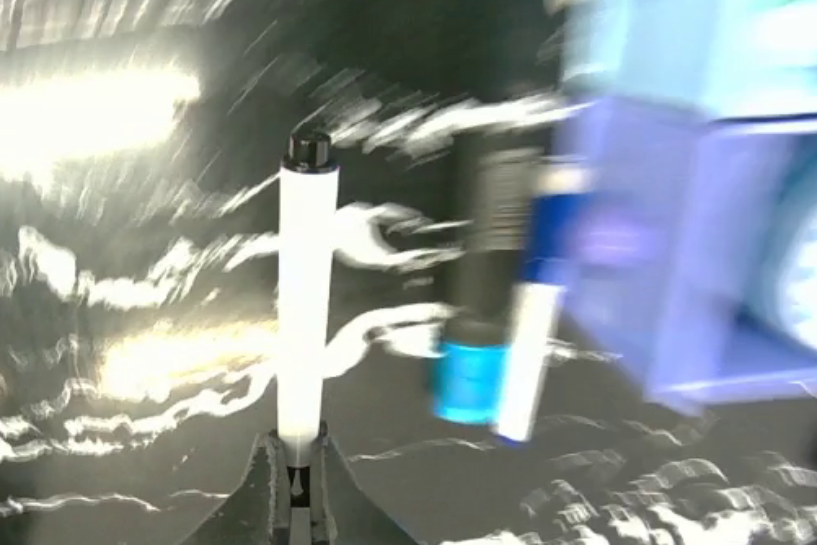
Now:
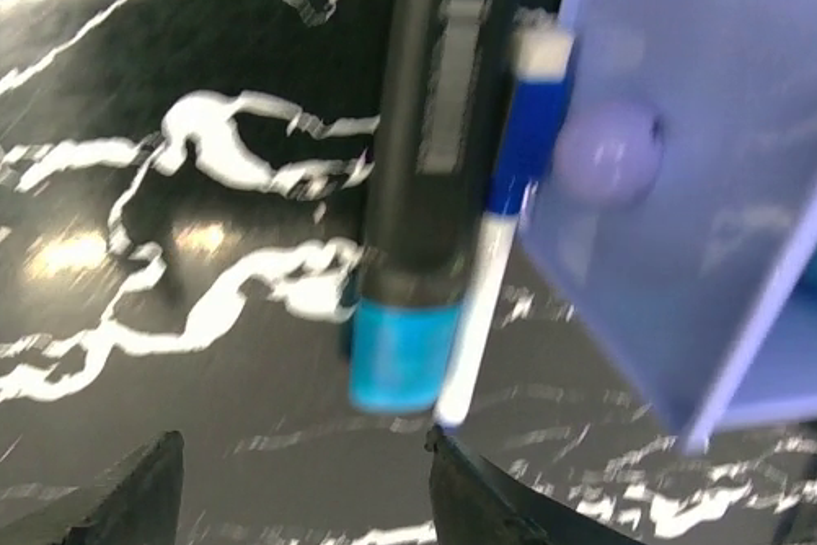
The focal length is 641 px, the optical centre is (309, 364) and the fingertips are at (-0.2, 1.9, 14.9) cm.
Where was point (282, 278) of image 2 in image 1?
[394, 327]
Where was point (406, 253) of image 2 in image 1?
[481, 307]
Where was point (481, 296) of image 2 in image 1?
[532, 340]
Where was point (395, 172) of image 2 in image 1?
[478, 253]
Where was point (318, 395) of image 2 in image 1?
[414, 416]
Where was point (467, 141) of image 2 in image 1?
[525, 234]
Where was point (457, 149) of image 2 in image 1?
[519, 239]
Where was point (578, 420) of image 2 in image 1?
[607, 445]
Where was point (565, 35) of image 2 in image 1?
[585, 167]
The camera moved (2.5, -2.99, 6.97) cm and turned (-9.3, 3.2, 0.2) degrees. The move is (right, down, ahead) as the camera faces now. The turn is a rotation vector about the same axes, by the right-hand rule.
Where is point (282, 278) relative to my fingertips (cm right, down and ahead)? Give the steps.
In image 1: (394, 327)
Lens distortion: small
Corrected for the turn = (394, 327) rotated by (9.3, -3.2, -0.2) degrees = (359, 221)
Disparity in x = 359 - 282 = 77 px
Pixels from centre = 359 - 309 = 50 px
Depth = (focal length × move right - pixels from centre × move ahead) / disparity = (641 × 2.5 - 50 × 6.97) / 77 = (1602.5 - 348.5) / 77 = 1254 / 77 = 16.3 cm
Right of the camera = (x - centre x) × depth / focal length = (282 - 309) × 16.3 / 641 = -0.7 cm
Down from the camera = (y - centre y) × depth / focal length = (278 - 364) × 16.3 / 641 = -2.2 cm
From the fingertips = (right, down, depth) - fingertips = (-0.7, -2.2, 16.3) - (-0.2, 1.9, 14.9) = (-0.5, -4.1, 1.4) cm
Between the fingers? no
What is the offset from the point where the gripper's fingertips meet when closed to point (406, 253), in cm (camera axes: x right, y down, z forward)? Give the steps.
In image 1: (481, 307)
Lens distortion: small
Corrected for the turn = (481, 307) rotated by (9.3, -3.2, -0.2) degrees = (447, 201)
Disparity in y = 201 - 253 = -52 px
Pixels from centre = 201 - 364 = -163 px
Depth = (focal length × move down - pixels from centre × move ahead) / disparity = (641 × (-2.99) - (-163) × 6.97) / (-52) = (-1916.59 - (-1136.11)) / (-52) = -780.48 / (-52) = 15.0 cm
Right of the camera = (x - centre x) × depth / focal length = (406 - 309) × 15.0 / 641 = 2.3 cm
Down from the camera = (y - centre y) × depth / focal length = (253 - 364) × 15.0 / 641 = -2.6 cm
From the fingertips = (right, down, depth) - fingertips = (2.3, -2.6, 15.0) - (-0.2, 1.9, 14.9) = (2.5, -4.5, 0.1) cm
Between the fingers? no
